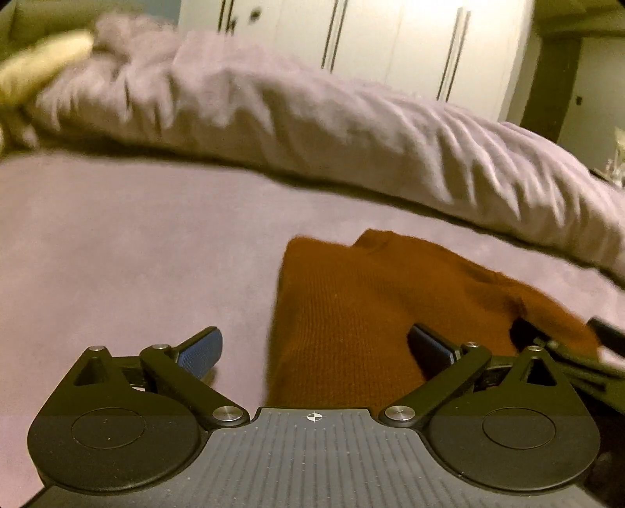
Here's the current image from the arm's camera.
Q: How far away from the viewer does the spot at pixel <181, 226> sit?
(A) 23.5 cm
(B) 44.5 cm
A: (A) 23.5 cm
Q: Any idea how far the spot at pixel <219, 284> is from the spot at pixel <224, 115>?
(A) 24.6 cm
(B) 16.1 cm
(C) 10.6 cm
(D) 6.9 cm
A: (A) 24.6 cm
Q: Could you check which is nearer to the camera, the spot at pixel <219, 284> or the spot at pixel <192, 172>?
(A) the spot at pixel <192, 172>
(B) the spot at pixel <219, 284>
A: (B) the spot at pixel <219, 284>
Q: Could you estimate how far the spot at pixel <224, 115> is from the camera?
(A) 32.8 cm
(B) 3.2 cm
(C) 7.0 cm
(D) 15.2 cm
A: (A) 32.8 cm
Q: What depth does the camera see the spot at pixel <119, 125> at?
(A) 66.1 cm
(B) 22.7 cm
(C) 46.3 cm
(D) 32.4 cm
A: (D) 32.4 cm
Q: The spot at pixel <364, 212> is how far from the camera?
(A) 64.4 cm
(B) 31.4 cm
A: (B) 31.4 cm
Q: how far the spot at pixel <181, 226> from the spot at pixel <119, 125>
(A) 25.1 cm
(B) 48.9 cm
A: (A) 25.1 cm
